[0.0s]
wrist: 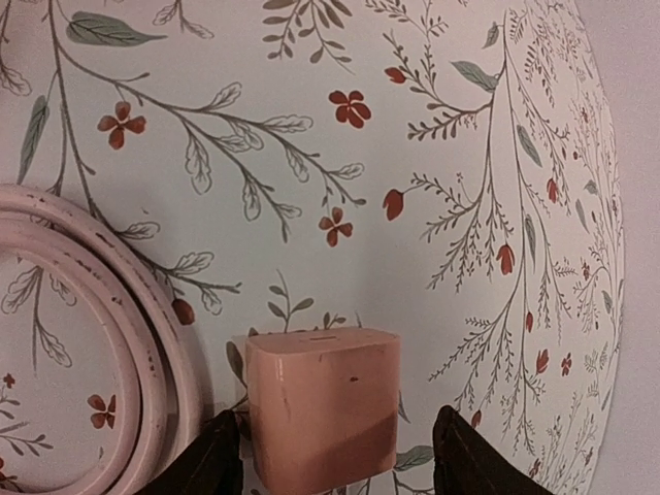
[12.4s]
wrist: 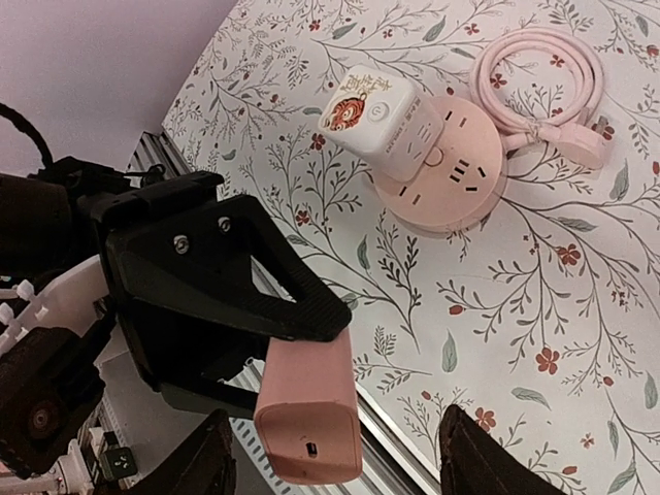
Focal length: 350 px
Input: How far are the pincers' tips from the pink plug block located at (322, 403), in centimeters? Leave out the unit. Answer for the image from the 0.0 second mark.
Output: 1.8
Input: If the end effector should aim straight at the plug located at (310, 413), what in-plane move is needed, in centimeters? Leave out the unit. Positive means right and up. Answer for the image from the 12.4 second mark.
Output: (-0.7, 1.5)
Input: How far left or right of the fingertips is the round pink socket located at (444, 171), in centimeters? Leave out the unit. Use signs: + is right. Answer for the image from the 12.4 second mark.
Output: 7.8
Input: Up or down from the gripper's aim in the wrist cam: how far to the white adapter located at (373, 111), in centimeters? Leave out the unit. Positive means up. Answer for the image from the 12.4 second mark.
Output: 7.6
